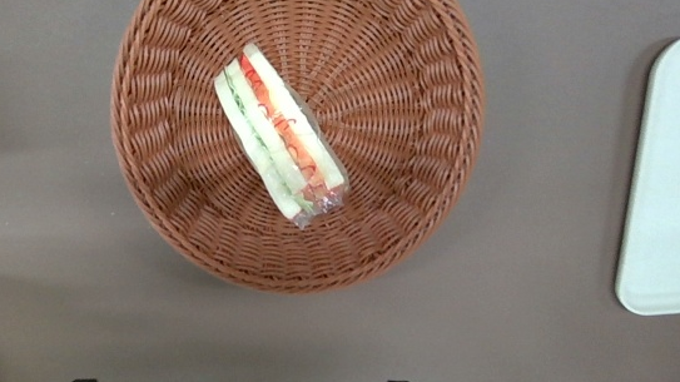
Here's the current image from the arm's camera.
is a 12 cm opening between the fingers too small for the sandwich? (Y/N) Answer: N
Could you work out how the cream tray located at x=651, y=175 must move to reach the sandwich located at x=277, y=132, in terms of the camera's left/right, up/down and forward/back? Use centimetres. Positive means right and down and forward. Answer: -34.9, -1.8, -10.7
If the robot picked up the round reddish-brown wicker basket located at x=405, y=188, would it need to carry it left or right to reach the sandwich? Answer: left
